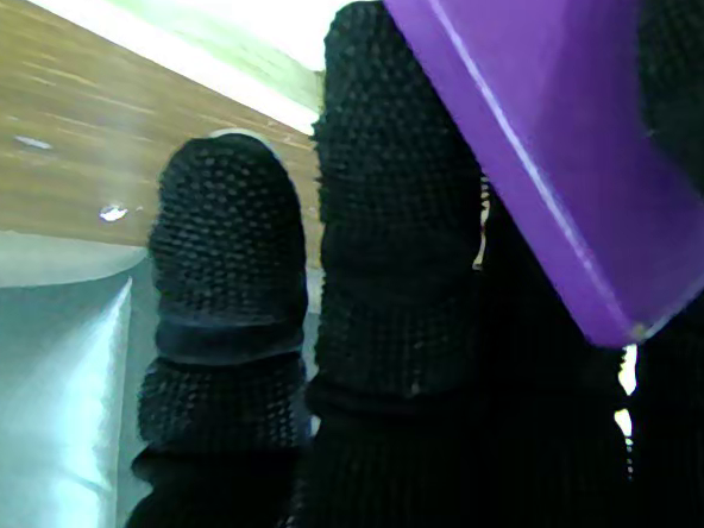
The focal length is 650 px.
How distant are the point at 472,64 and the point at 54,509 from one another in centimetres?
35.8

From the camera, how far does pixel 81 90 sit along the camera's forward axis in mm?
144

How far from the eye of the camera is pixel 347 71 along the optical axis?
0.084 m

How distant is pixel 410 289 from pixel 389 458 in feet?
0.076

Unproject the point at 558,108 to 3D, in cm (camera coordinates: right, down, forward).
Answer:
(2.6, -1.9, 7.7)

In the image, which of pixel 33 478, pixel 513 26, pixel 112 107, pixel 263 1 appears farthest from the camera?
pixel 33 478

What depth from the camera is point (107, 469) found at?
1.265 ft

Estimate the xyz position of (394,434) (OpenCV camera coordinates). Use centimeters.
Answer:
(0.6, 2.3, 9.2)

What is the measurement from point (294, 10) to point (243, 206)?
3.2cm

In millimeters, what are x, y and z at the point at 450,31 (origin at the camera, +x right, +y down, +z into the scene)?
(12, -28, 75)

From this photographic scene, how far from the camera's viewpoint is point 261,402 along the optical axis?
0.110 m

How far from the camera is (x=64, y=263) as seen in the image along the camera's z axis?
36.4cm

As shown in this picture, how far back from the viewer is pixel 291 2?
0.099 m

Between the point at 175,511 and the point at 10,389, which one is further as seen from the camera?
the point at 10,389

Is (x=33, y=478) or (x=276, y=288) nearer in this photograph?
(x=276, y=288)

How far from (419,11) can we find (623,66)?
2.9cm

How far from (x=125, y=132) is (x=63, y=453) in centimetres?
25.5

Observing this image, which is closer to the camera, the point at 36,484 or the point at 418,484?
the point at 418,484

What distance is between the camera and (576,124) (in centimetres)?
7.8

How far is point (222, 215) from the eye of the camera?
9.8 cm

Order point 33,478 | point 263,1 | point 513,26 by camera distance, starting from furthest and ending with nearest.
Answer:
point 33,478 > point 263,1 > point 513,26

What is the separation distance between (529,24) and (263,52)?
53 mm

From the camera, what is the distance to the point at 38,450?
0.362 meters
